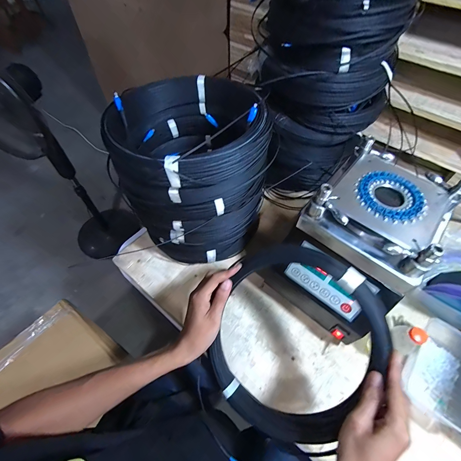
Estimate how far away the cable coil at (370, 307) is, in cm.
40.5
